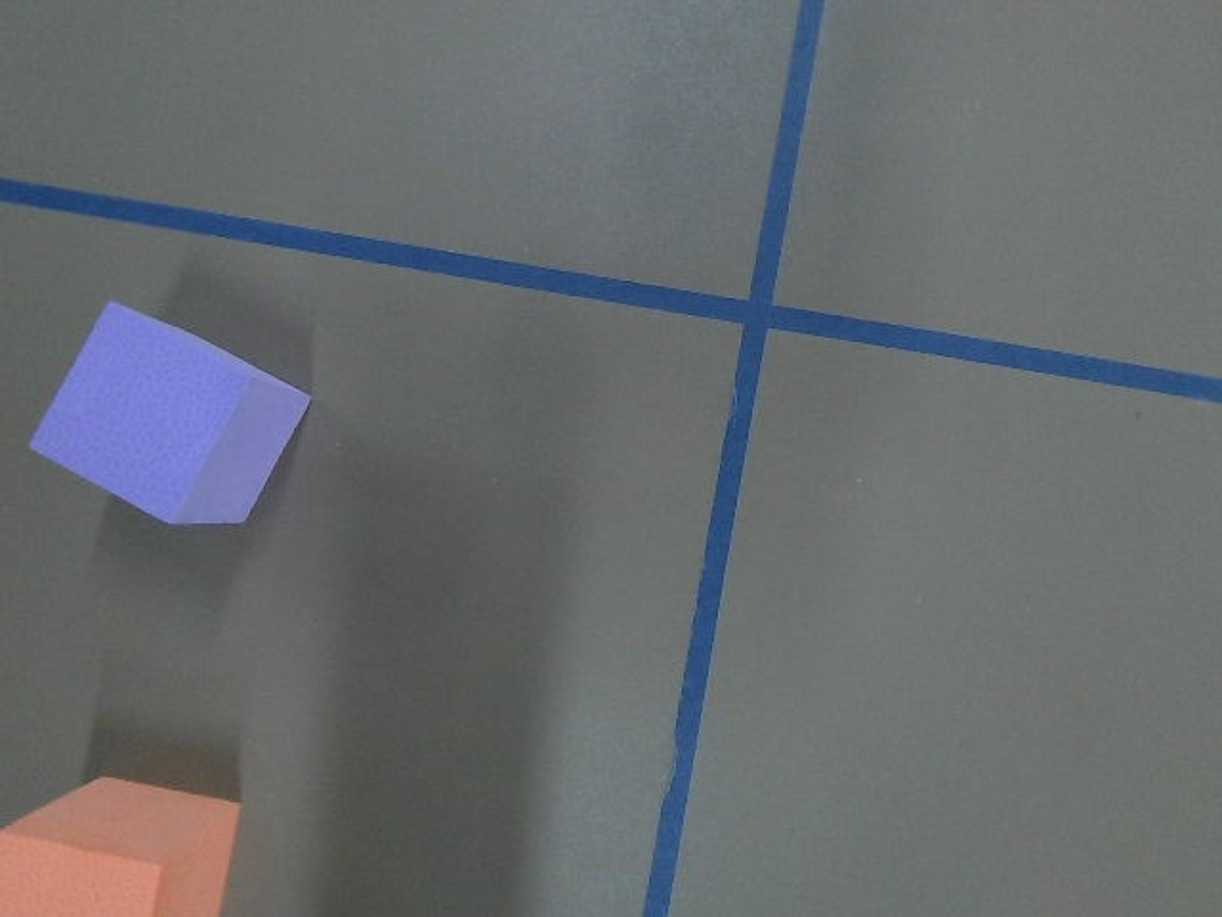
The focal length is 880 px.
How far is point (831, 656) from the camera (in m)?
0.371
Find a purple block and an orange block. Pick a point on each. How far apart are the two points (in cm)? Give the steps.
Purple block: pixel (168, 440), depth ≈ 31.7 cm
Orange block: pixel (115, 856), depth ≈ 30.8 cm
Difference in the image plane ≈ 14.7 cm
Depth difference = 31.7 - 30.8 = 0.9 cm
Distance = √(difference in the image plane² + depth difference²) = √(14.7² + 0.9²) = 14.7 cm
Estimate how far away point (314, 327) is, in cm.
38.1
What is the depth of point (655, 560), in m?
0.374
